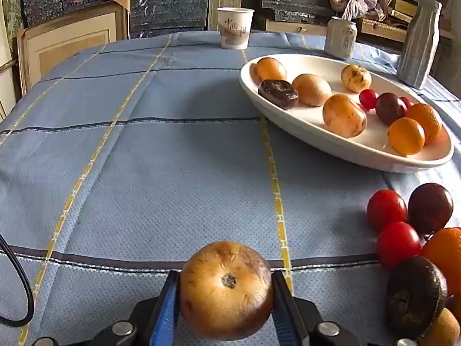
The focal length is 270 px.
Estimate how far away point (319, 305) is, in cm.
13.7
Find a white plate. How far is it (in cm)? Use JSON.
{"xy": [369, 150], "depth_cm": 17.0}
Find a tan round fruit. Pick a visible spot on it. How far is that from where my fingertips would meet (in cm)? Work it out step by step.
Where the fingertips would meet: at (224, 282), depth ≈ 13.1 cm
Tan round fruit: at (227, 280), depth ≈ 10.5 cm
Forward = object depth − fingertip depth = 10.5 − 13.1 = -2.6 cm
Right of the fingertips ≈ 0.1 cm
Down from the fingertips ≈ -0.8 cm
Straight-line distance = √(forward² + right² + down²) = √((-2.6)² + 0.1² + (-0.8)²) = 2.7 cm
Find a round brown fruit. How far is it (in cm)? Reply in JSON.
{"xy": [342, 117], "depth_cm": 20.7}
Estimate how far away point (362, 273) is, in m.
0.149
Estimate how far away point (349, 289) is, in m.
0.143
